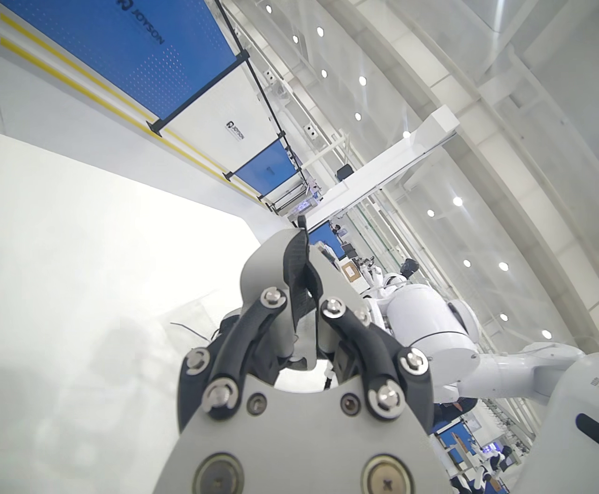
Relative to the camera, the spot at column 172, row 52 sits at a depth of 1.60 metres.
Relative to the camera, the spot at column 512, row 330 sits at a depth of 4.93 metres.
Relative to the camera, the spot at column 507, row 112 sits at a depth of 2.87 metres.
